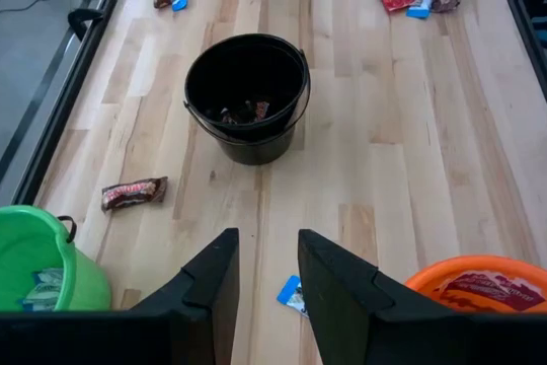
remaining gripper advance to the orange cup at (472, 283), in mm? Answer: 120 mm
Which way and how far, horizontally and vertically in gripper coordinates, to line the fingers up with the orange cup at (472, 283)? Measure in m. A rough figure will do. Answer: 0.17 m to the right / 0.11 m down
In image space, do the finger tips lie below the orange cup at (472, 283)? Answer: no
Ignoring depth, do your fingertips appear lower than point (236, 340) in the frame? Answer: no
